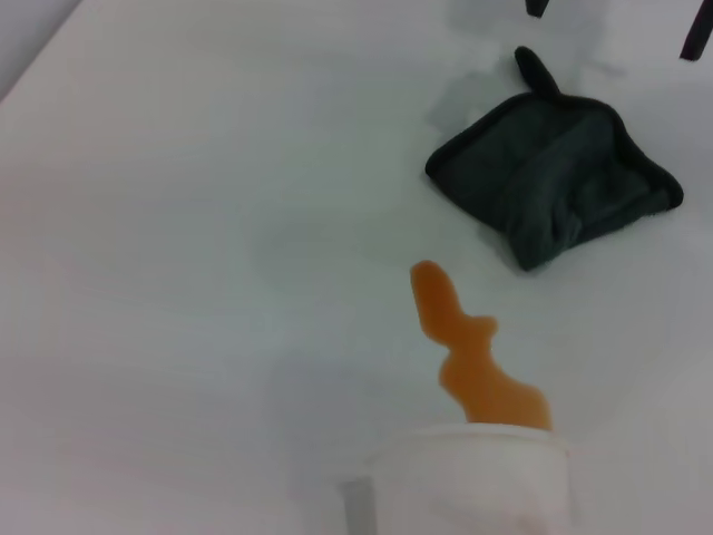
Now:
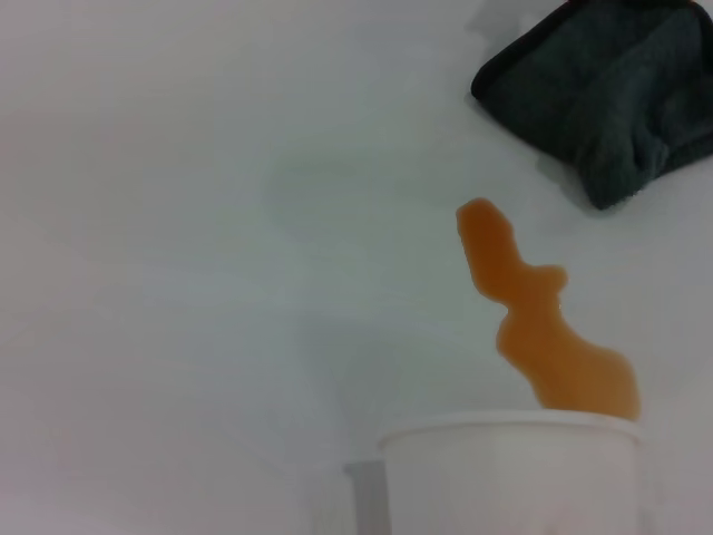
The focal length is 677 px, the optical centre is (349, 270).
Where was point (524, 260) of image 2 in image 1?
[463, 311]
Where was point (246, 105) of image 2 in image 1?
[237, 175]
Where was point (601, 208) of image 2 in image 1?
[526, 270]
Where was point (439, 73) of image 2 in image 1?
[400, 154]
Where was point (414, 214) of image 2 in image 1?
[375, 270]
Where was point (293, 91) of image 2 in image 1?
[277, 165]
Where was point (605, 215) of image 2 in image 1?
[529, 276]
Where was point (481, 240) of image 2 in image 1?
[429, 293]
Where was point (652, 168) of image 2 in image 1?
[565, 240]
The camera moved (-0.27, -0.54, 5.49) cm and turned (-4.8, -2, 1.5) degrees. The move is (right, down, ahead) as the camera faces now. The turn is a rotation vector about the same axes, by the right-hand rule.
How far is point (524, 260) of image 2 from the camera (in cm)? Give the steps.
In image 1: (463, 311)
Lens distortion: small
Without the rotation = (463, 311) rotated by (4.8, 2, -1.5) degrees = (488, 251)
Parallax in x = 488 - 524 = -36 px
Pixels from centre = 488 - 349 = 139 px
Depth = (focal length × move right - pixels from centre × move ahead) / parallax = (677 × (-0.27) - 139 × 5.49) / (-36) = (-182.79 - 763.11) / (-36) = -945.9 / (-36) = 26.3 cm
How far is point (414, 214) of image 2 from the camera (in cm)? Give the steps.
In image 1: (375, 270)
Lens distortion: small
Without the rotation = (375, 270) rotated by (4.8, 2, -1.5) degrees = (398, 212)
Parallax in x = 398 - 414 = -16 px
Pixels from centre = 398 - 349 = 49 px
Depth = (focal length × move right - pixels from centre × move ahead) / parallax = (677 × (-0.27) - 49 × 5.49) / (-16) = (-182.79 - 269.01) / (-16) = -451.8 / (-16) = 28.2 cm
